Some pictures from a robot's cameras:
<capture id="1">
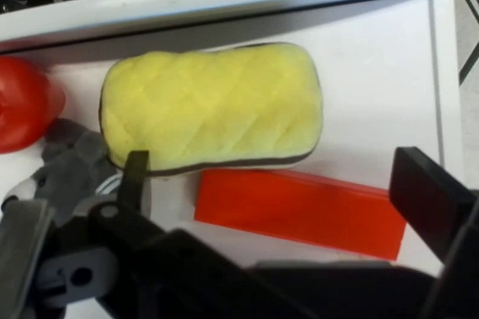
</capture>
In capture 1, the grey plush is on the left.
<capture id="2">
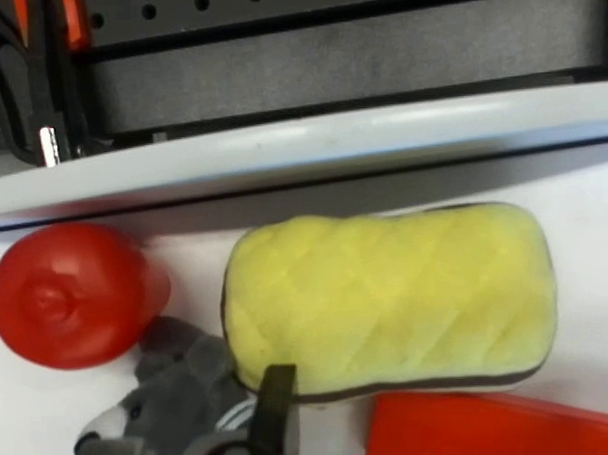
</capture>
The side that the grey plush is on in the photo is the left.
